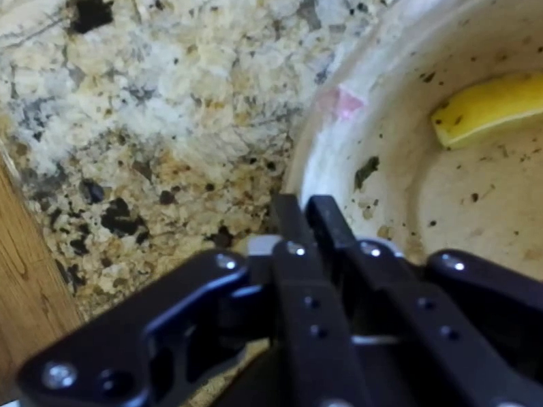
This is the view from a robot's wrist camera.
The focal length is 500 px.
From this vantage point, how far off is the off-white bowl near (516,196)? 23.2 cm
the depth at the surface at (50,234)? 24.0 cm
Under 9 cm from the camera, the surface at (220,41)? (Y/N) N
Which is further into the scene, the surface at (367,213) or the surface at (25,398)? the surface at (367,213)
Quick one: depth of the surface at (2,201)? 118.5 cm
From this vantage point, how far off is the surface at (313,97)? 22.6 cm
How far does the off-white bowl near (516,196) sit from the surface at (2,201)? 123.0 cm
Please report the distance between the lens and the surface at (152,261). 24.2 cm
